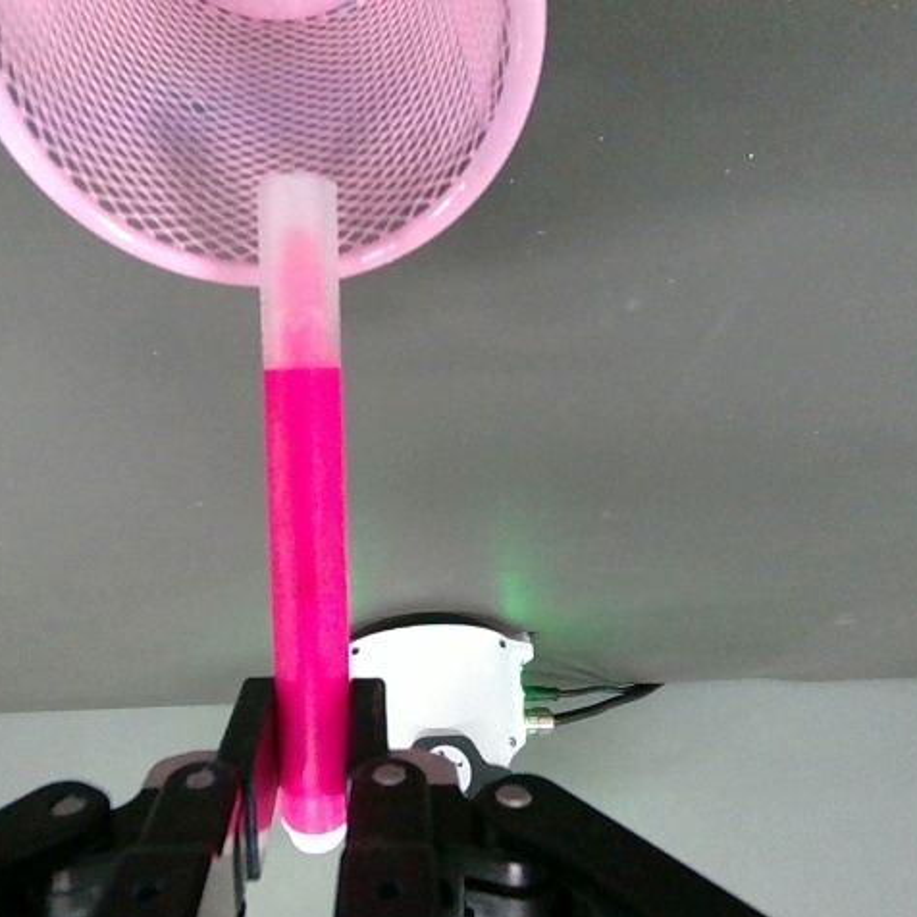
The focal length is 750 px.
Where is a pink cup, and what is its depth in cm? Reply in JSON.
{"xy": [247, 116], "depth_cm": 17.6}
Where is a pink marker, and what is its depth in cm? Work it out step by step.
Pixel: (305, 501)
Endpoints: (296, 173), (318, 851)
Apparent size = √((318 - 296)² + (851 - 173)²) = 678 px
Physical size ≈ 12.7 cm
Distance = focal length × physical size / apparent size = 750 × 12.7 / 678 = 14.0 cm
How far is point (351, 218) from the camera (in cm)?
15.6
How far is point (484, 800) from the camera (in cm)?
11.0
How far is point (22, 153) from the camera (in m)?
0.127
